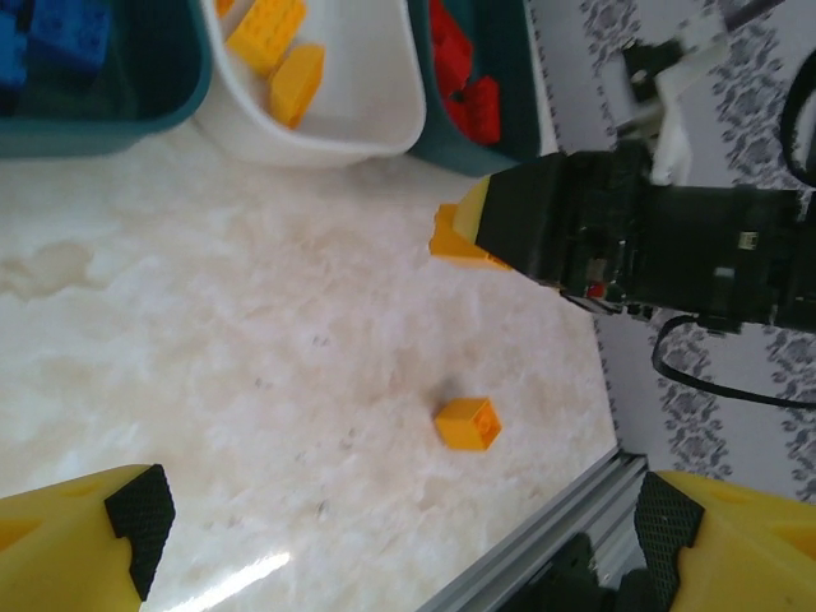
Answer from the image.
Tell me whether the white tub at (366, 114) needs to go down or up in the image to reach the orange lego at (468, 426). down
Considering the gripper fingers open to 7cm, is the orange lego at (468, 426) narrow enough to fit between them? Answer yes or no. yes
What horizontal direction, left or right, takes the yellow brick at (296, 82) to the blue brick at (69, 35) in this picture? left
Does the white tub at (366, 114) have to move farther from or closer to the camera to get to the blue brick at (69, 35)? closer
